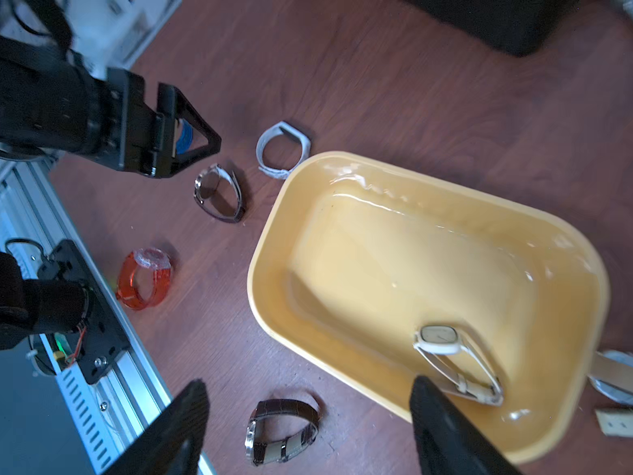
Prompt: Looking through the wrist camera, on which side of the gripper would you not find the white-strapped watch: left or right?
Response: Left.

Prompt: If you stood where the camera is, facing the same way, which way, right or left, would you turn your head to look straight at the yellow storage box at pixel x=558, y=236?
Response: Right.

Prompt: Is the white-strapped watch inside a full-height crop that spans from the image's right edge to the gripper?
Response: Yes.

